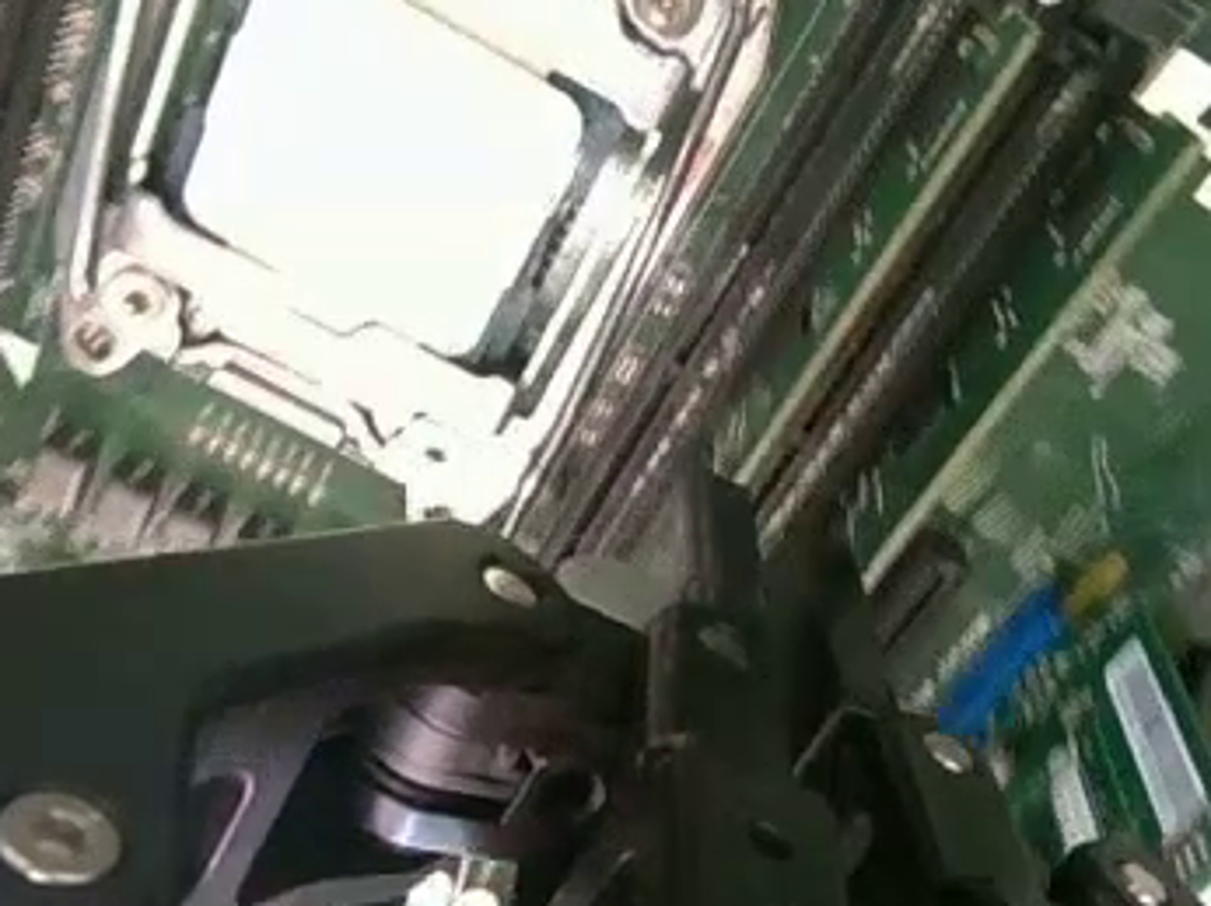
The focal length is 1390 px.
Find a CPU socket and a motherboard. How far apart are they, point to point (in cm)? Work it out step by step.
CPU socket: pixel (421, 99), depth ≈ 17.3 cm
Motherboard: pixel (1205, 232), depth ≈ 18.2 cm
Difference in the image plane ≈ 10.3 cm
Depth difference = 18.2 - 17.3 = 0.9 cm
Distance = sqrt(difference in the image plane^2 + depth difference^2) = sqrt(10.3^2 + 0.9^2) = 10.3 cm
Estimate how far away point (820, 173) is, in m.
0.180
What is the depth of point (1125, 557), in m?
0.208
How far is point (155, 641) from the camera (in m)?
0.090
